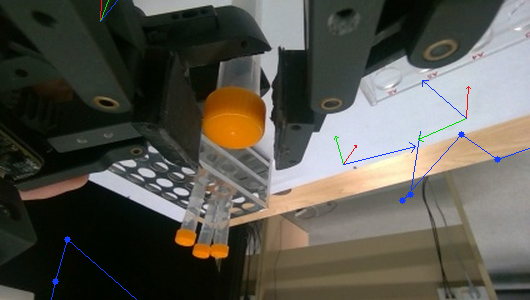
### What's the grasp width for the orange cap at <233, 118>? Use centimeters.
about 2.1cm

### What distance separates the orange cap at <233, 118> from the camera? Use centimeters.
about 8.9cm

